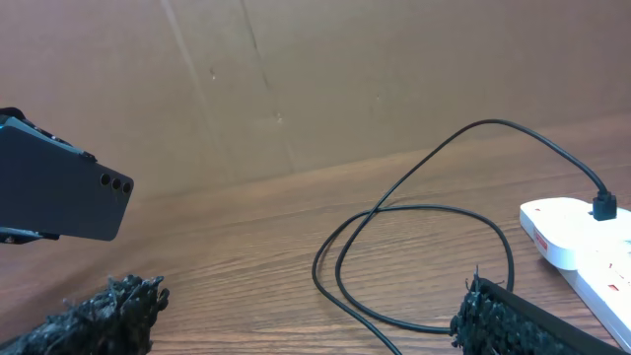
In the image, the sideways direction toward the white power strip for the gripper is right.
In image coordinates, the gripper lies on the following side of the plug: left.
